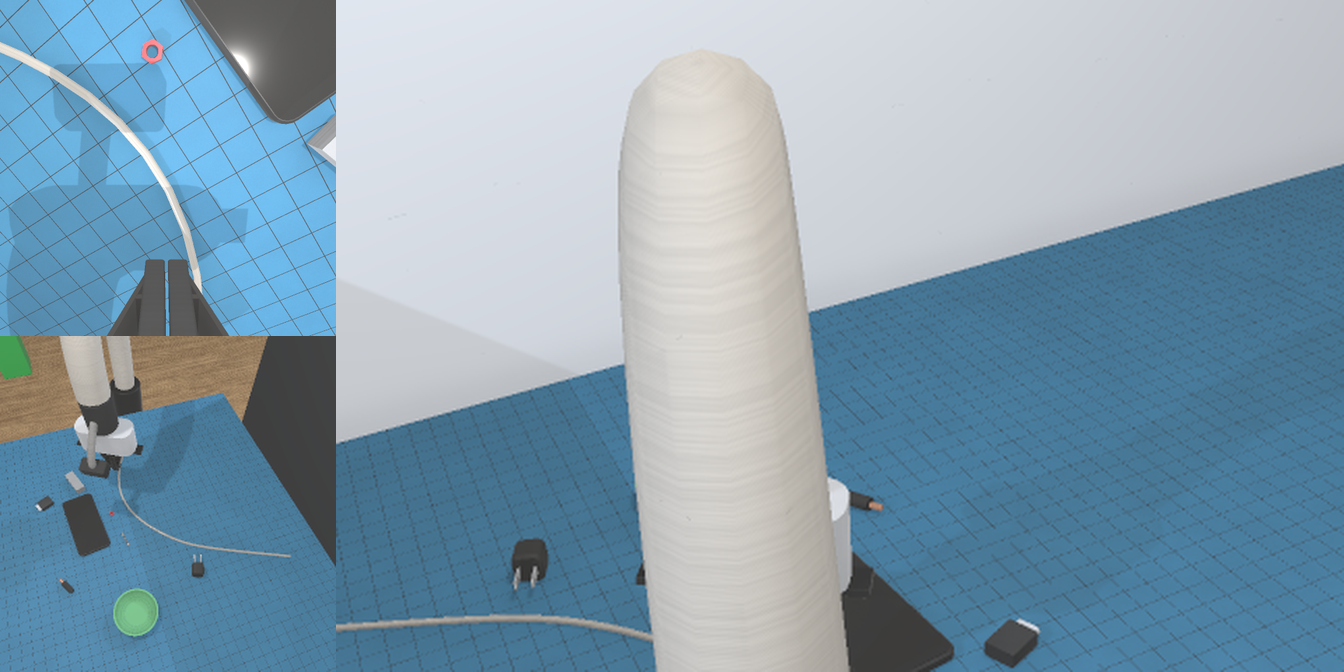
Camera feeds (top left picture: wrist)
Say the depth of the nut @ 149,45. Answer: 0.12 meters
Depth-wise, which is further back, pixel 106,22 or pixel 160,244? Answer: pixel 160,244
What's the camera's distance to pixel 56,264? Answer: 0.17 meters
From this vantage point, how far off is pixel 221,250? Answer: 0.16 meters
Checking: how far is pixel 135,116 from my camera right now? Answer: 0.13 meters
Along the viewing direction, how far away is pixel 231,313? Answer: 0.17 meters
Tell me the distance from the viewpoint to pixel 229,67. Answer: 0.12 meters
